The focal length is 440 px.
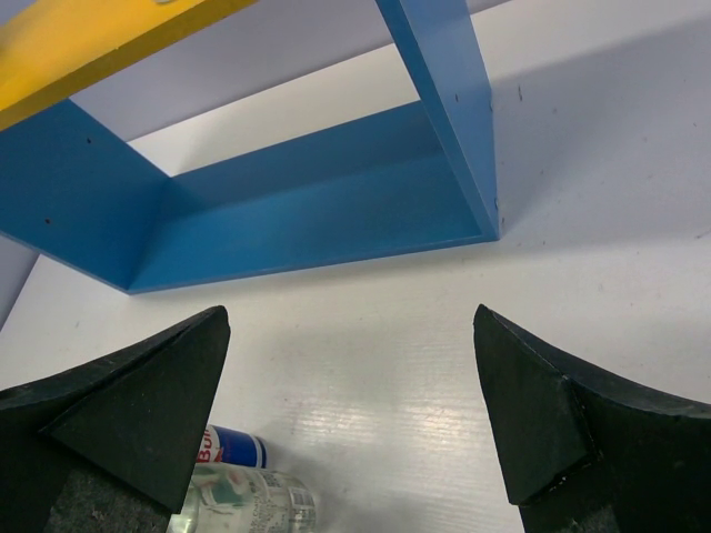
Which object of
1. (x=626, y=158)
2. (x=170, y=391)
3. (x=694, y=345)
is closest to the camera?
(x=170, y=391)

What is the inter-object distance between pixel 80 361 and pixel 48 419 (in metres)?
0.638

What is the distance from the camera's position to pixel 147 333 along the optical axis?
55.6 cm

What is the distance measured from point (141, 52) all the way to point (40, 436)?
25.5 cm

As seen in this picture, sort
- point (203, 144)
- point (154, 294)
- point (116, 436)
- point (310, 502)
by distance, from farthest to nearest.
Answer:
point (203, 144)
point (154, 294)
point (310, 502)
point (116, 436)

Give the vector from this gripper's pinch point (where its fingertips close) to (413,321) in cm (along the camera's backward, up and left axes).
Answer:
(-24.5, -3.3, -5.0)

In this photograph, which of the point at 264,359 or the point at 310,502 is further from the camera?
the point at 264,359

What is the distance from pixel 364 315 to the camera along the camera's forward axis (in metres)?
0.421

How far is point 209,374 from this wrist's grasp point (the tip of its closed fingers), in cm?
4.7

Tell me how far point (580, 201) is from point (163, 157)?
2.183ft

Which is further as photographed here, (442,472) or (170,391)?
(442,472)

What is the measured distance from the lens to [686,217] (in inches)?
13.03

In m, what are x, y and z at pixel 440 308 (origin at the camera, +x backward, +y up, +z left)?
(-0.388, -0.039, -0.068)

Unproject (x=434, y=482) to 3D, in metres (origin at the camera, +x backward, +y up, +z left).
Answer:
(-0.325, -0.163, -0.053)

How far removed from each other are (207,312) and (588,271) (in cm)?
30.9

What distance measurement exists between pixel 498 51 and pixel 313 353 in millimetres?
399

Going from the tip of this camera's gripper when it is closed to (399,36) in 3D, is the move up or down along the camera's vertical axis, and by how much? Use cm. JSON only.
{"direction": "up", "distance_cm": 13.9}

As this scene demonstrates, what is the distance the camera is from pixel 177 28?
0.238 m

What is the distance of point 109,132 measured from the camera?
60.1 centimetres

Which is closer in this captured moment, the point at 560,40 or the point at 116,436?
the point at 116,436

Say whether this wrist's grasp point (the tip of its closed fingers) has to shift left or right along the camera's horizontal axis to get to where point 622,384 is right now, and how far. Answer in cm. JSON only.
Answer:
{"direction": "right", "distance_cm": 5.5}

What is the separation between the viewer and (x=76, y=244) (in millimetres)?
544

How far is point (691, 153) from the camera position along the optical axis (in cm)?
35.1

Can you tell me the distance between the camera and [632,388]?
0.082 m

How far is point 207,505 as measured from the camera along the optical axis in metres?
0.263

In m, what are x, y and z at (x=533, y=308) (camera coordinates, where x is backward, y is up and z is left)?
(-0.351, -0.035, -0.137)

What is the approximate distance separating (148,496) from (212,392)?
0.136 ft
